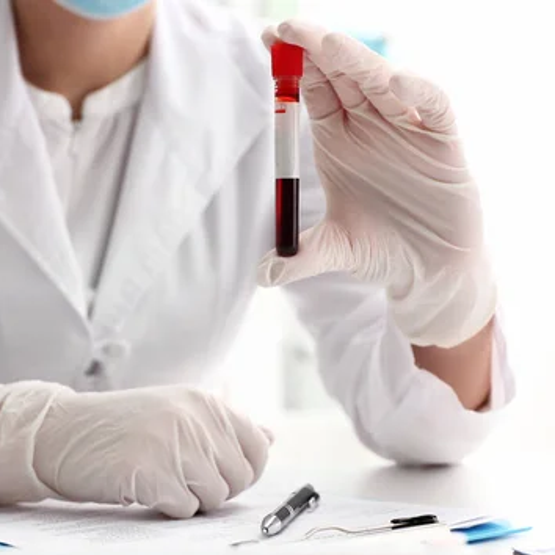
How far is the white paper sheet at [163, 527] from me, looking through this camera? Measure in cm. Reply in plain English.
The camera sees the white paper sheet at [163, 527] at a depth of 70.8 centimetres.
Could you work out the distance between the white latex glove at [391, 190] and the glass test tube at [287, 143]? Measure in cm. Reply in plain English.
The real-world distance between the white latex glove at [391, 190] and the glass test tube at [287, 143] is approximately 8.9 centimetres.
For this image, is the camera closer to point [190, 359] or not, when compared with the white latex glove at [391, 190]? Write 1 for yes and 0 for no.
0
